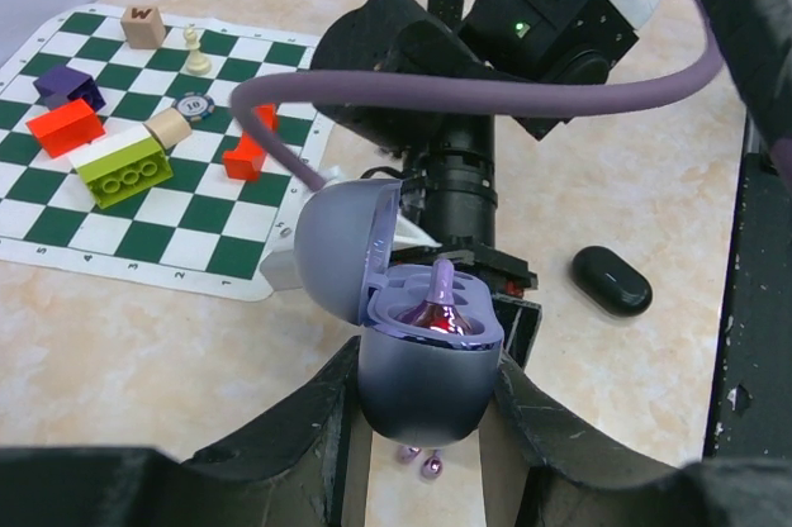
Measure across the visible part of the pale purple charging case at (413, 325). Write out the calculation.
Actual size ~ 5.4 cm
Opposite edges: (346, 183), (466, 435)
Size in pixels = sqrt((466 - 346)**2 + (435 - 183)**2) = 279 px
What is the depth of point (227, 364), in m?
0.381
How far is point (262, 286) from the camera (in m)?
0.416
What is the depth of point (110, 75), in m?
0.536
